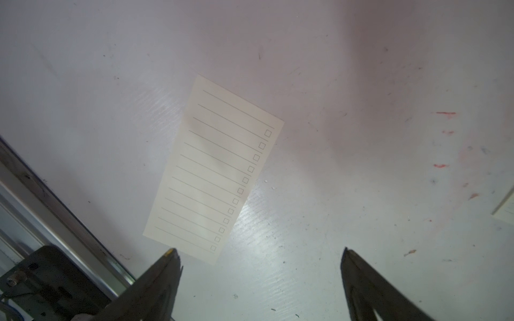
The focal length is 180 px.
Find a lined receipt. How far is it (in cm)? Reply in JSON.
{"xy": [227, 135], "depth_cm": 13.7}
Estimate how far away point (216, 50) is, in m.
0.12
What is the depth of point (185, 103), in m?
0.13
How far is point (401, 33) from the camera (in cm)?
11.6
